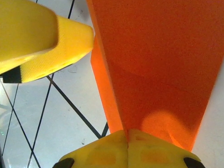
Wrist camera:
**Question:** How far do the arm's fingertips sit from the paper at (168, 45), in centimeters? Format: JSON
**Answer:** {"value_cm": 6}

